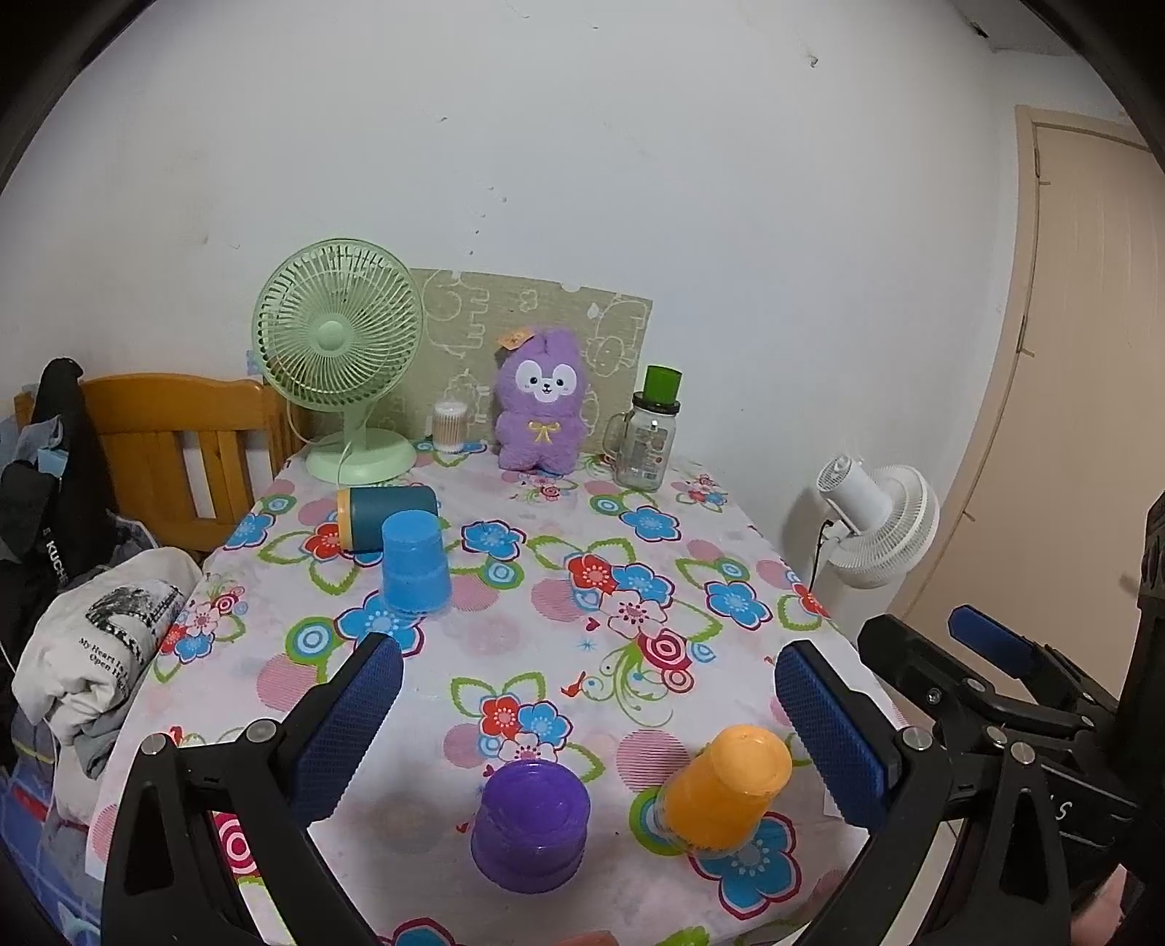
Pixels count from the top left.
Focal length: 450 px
Would cropping away the left half of this picture keep the white fan at (887, 510) in view? Yes
Hauling the white fan at (887, 510) over to the purple plush, which side of the white fan at (887, 510) is the trailing side, right or left? Right
If the green fan at (337, 323) were turned to face the purple plush, would it be facing to the left or right in the photo? Right
If this photo were converted to a disparity image with closer points shown lighter, which would be darker, the green fan at (337, 323) or the purple plush? The purple plush
After mirroring the image left-to-right, which would appear higher, the green fan at (337, 323) or the white fan at (887, 510)? The green fan
